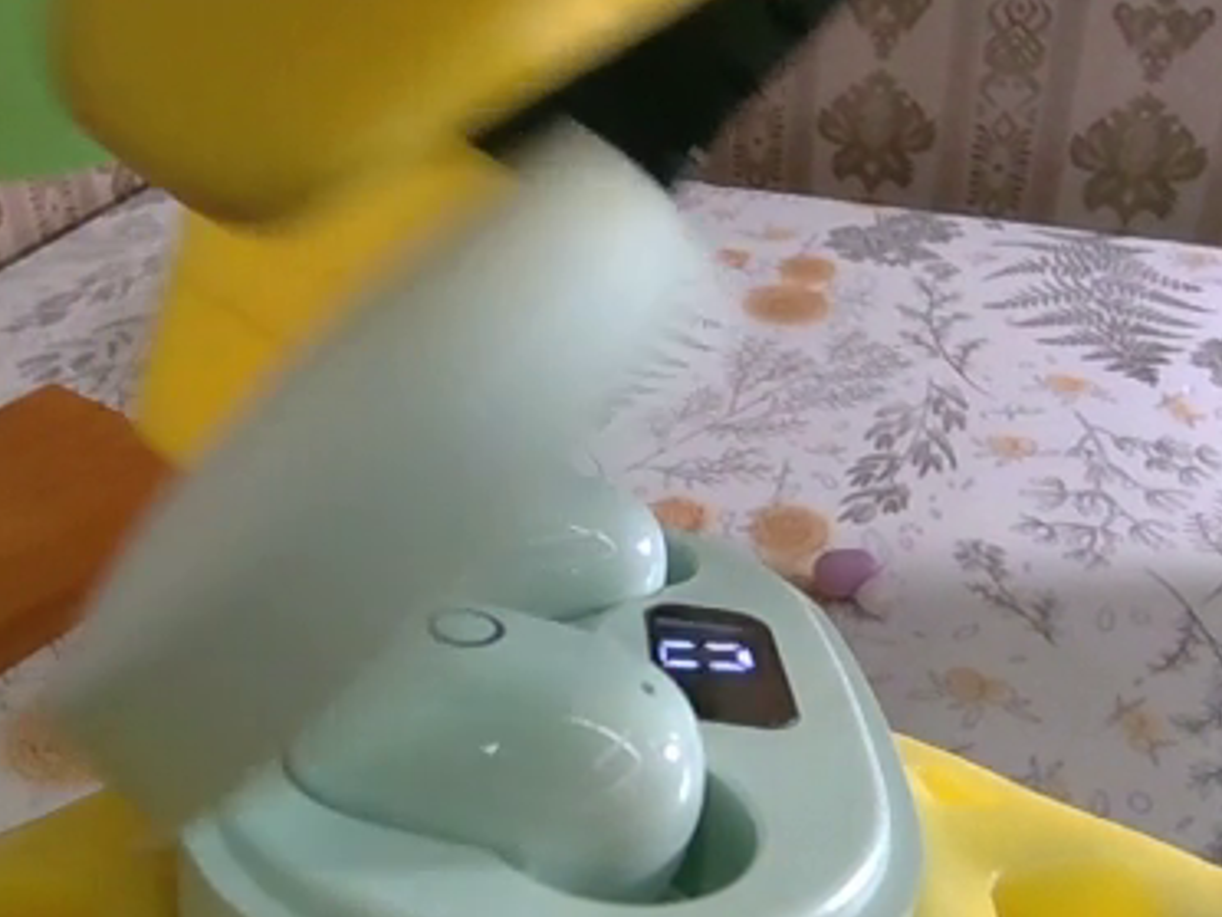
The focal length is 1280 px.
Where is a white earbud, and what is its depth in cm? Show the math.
Pixel: (514, 737)
Edges: (357, 685), (701, 806)
Apparent size = √((701 − 357)² + (806 − 685)²) = 365 px
Actual size ≈ 1.8 cm
Distance from the camera = focal length × actual size ÷ apparent size = 1280 × 1.8 ÷ 365 = 6.3 cm
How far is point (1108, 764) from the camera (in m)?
0.354
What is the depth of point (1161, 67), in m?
0.665
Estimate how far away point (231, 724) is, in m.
0.062
